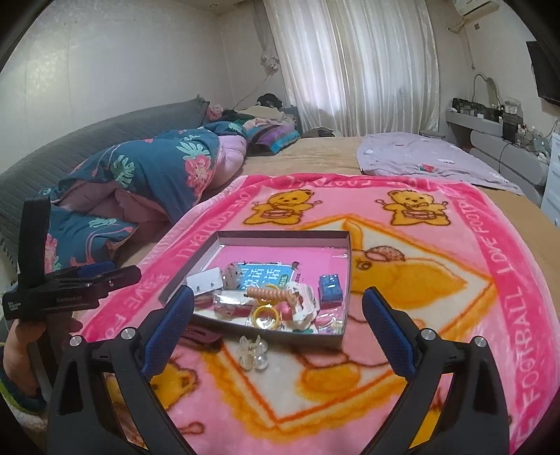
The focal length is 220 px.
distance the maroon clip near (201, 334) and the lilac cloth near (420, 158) 1.061 meters
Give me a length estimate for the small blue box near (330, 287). 0.051 meters
